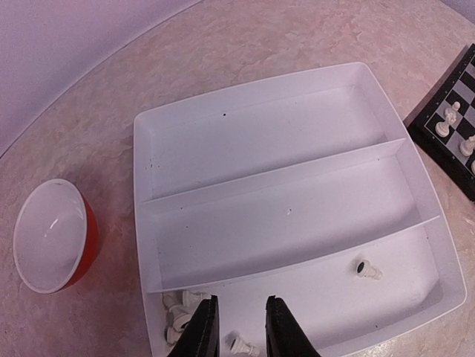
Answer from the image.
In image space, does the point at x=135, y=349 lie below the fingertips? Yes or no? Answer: yes
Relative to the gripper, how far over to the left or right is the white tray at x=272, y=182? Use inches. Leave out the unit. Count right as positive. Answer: +1.2
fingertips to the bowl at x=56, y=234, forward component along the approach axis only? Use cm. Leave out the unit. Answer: 13.0
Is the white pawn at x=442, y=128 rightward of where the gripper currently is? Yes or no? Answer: yes
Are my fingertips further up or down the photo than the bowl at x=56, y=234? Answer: down
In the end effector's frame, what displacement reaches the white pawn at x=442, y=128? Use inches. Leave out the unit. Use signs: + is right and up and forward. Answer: (+8.7, +1.6, +6.2)
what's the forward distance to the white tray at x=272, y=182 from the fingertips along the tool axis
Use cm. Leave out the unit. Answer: 15.4
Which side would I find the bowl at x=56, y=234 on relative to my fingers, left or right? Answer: left
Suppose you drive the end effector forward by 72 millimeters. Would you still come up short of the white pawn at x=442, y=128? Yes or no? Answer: yes
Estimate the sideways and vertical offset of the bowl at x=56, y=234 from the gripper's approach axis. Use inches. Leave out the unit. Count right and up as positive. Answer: (-8.1, -3.0)
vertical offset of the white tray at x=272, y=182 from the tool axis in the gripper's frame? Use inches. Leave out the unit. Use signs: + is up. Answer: -0.9
